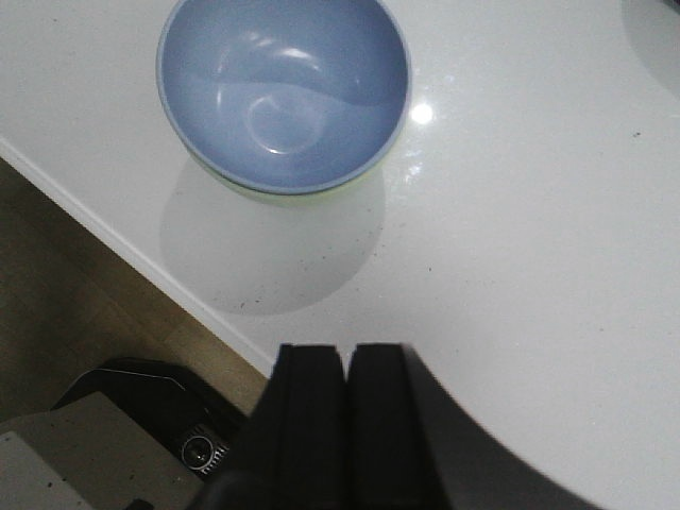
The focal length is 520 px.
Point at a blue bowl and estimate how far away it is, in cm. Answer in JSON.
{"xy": [284, 92], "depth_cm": 33.6}
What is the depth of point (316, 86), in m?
0.336
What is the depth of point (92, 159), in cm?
34.5
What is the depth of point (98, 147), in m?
0.348
